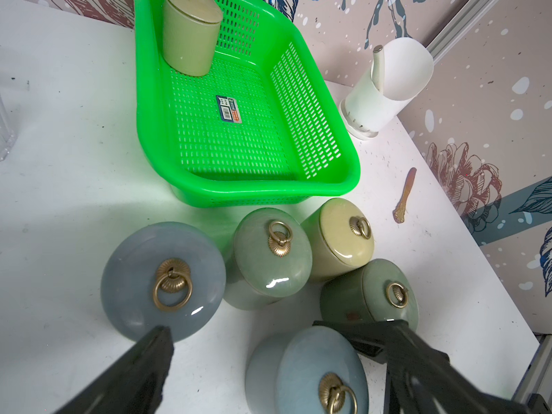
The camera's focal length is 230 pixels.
To slide the tea canister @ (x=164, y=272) toward the centre of the photo, which side of it should I push, left or right?
[A] right
[B] left
[B]
Drag the tea canister horizontally toward the nearest side edge of the frame. Which of its sides is at the back, right or left?
[A] left
[B] right
[B]
